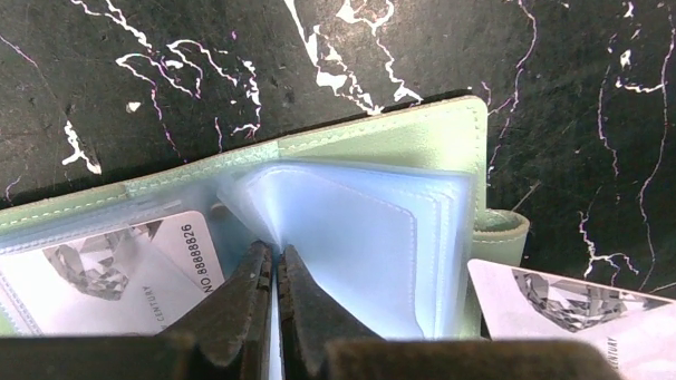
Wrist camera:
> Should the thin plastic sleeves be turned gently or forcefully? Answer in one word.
Gently
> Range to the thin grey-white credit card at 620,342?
4.5 inches
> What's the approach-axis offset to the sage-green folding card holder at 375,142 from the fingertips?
0.6 inches
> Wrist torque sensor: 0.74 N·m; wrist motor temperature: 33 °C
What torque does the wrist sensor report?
0.74 N·m
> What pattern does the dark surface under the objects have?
It has white and purplish veins running across black, like marble.
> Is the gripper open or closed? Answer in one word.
Closed
